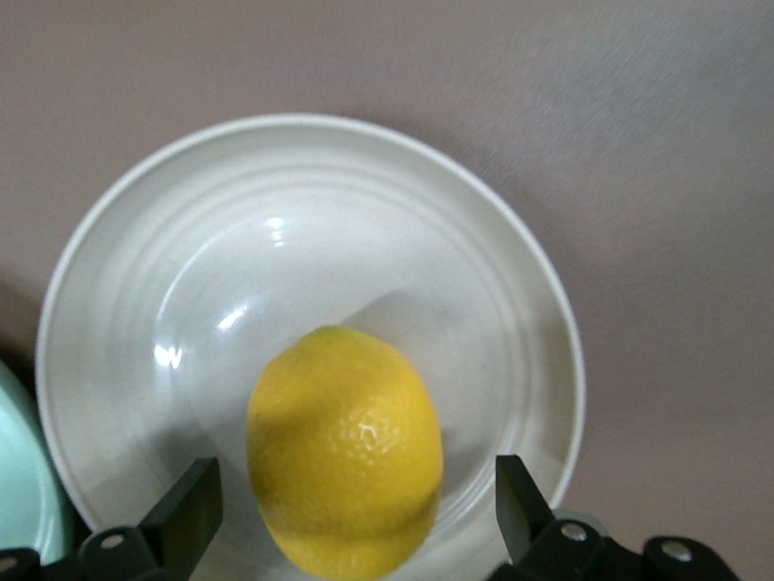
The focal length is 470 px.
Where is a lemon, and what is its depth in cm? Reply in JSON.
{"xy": [345, 449], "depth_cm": 12.7}
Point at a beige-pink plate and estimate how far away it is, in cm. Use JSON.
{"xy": [304, 242], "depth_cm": 17.5}
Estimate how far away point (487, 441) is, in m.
0.179
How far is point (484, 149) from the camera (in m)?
0.175
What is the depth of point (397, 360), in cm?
14.7
